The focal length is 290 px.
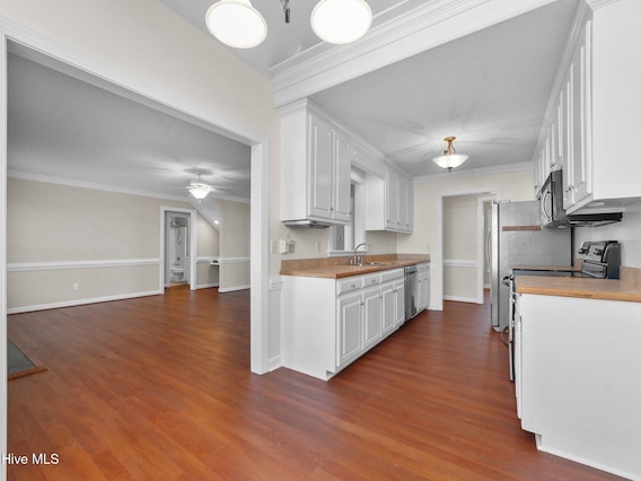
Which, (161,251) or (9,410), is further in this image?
(161,251)

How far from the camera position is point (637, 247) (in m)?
1.92

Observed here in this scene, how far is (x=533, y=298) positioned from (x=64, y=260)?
724 centimetres

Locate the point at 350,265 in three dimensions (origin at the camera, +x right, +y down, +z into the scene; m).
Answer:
(0.37, 0.31, 3.62)

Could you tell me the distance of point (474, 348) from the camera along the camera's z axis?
10.9 ft

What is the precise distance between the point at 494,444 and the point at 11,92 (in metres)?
4.55

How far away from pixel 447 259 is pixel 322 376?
4.76 metres

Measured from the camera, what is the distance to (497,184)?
199 inches

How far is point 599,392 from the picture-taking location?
154 cm

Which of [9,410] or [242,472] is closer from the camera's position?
[242,472]

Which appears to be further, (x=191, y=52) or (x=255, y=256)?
(x=255, y=256)

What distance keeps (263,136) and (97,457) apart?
2537 mm

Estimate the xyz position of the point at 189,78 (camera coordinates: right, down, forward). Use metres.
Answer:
(-0.95, -1.17, 2.11)

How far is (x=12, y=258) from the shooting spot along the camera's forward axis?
16.3 ft

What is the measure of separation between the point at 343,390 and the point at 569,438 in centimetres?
140

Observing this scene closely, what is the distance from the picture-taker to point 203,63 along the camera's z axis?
2.22 m

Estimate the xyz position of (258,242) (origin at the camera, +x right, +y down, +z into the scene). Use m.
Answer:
(-0.56, 0.01, 2.68)

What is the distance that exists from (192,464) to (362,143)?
11.7 feet

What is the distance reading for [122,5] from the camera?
1.73 meters

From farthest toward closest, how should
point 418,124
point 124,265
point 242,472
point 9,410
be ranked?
1. point 124,265
2. point 418,124
3. point 9,410
4. point 242,472

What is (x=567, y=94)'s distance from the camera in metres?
2.10

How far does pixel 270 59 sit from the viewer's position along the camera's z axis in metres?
2.52

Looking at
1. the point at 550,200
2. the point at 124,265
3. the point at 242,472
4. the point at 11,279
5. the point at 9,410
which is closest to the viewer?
the point at 242,472
